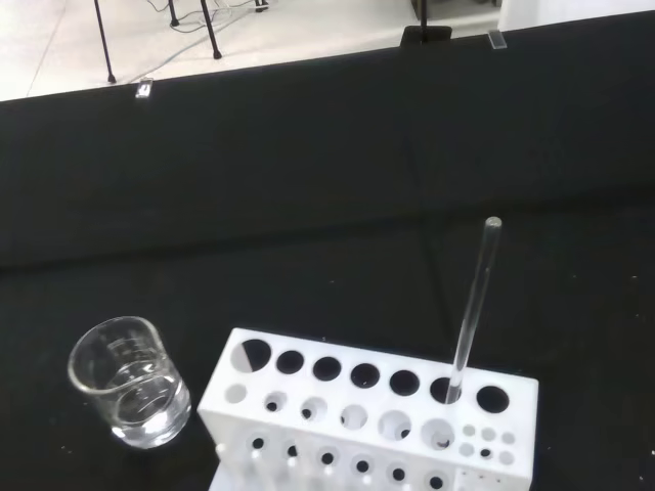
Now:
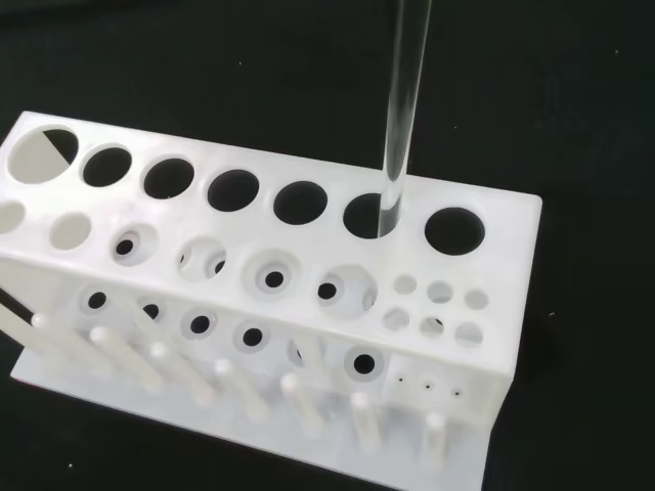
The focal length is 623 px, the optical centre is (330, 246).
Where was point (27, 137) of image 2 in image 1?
[238, 344]
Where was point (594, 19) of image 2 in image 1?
[560, 252]
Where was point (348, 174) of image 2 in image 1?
[430, 366]
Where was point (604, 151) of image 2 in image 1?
[574, 340]
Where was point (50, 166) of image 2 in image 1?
[244, 359]
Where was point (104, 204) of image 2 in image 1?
[293, 385]
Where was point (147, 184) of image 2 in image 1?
[315, 372]
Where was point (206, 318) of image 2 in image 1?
[331, 454]
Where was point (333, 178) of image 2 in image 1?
[421, 368]
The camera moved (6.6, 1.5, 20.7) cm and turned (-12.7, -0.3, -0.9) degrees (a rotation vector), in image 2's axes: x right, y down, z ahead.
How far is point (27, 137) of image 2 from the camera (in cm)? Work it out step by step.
Same point in image 1: (238, 344)
Lens distortion: small
Without the rotation = (238, 344) rotated by (12.7, 0.3, 0.9) degrees = (242, 204)
Shift in x = 242 − 27 = 215 px
Pixels from centre = 242 − 330 = -88 px
Depth = (focal length × move right − pixels from centre × move ahead) ÷ shift = (623 × 6.6 − (-88) × 20.7) ÷ 215 = (4111.8 − (-1821.6)) ÷ 215 = 5933.4 ÷ 215 = 27.6 cm
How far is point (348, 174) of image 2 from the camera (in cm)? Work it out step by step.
Same point in image 1: (430, 366)
Lens distortion: small
Without the rotation = (430, 366) rotated by (12.7, 0.3, 0.9) degrees = (431, 228)
Shift in x = 431 − 348 = 83 px
Pixels from centre = 431 − 330 = 101 px
Depth = (focal length × move right − pixels from centre × move ahead) ÷ shift = (623 × 6.6 − 101 × 20.7) ÷ 83 = (4111.8 − 2090.7) ÷ 83 = 2021.1 ÷ 83 = 24.4 cm
